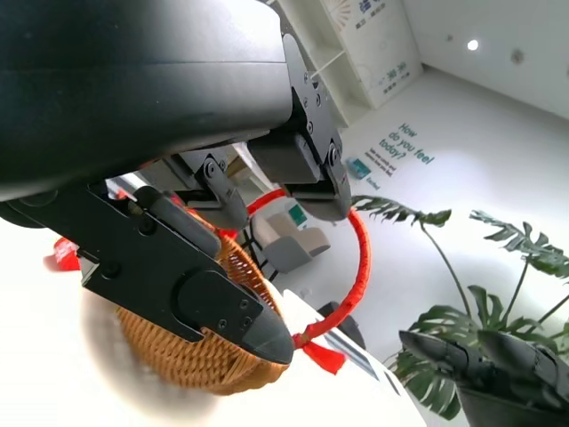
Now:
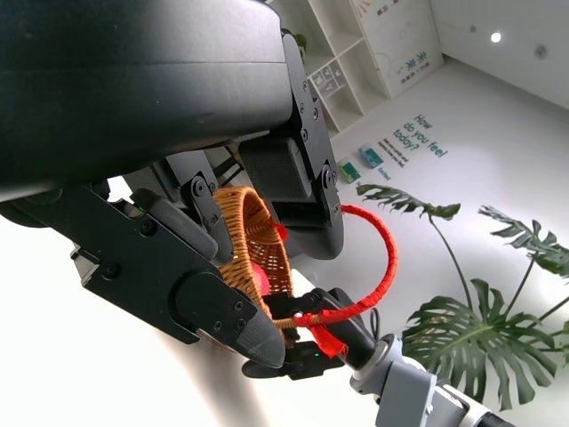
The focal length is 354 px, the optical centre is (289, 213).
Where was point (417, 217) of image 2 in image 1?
[409, 226]
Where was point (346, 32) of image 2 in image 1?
[327, 46]
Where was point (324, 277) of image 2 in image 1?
[318, 291]
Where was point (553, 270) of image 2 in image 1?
[548, 271]
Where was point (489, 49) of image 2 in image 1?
[467, 56]
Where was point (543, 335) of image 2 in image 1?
[544, 339]
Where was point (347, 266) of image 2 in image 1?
[341, 279]
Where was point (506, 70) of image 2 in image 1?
[485, 76]
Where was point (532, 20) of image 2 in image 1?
[507, 27]
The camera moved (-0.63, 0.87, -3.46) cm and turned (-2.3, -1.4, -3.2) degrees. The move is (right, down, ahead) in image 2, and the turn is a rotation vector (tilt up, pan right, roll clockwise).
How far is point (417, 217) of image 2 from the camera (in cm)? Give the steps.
In image 1: (409, 226)
Lens distortion: small
Without the rotation = (409, 226) rotated by (2.3, 1.4, 3.2) degrees = (418, 219)
Parallax in y = 219 - 217 = 2 px, too small to triangulate
Depth ≈ 310.7 cm
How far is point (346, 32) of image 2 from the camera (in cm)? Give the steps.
In image 1: (327, 46)
Lens distortion: small
Without the rotation = (327, 46) rotated by (2.3, 1.4, 3.2) degrees = (347, 30)
Parallax in y = 30 - 32 = -2 px, too small to triangulate
Depth ≈ 381.5 cm
